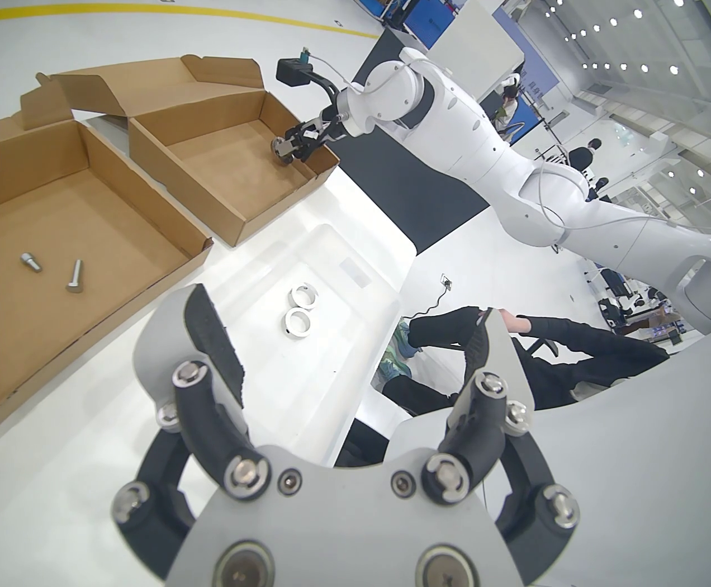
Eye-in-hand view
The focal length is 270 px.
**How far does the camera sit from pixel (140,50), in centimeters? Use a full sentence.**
From the viewpoint of this photo, pixel (140,50) is 130.7 centimeters away.

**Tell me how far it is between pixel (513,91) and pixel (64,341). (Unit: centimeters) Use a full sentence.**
The real-world distance between pixel (513,91) and pixel (64,341) is approximately 554.3 centimeters.

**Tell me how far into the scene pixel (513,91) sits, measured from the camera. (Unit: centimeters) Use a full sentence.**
Pixel (513,91) is at a depth of 395.3 centimeters.

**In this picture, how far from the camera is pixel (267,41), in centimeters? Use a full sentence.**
Pixel (267,41) has a depth from the camera of 217.2 centimeters.

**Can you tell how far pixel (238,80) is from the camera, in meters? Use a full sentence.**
Seen from the camera, pixel (238,80) lies at a depth of 0.554 meters.

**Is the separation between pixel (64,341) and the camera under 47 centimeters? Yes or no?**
yes

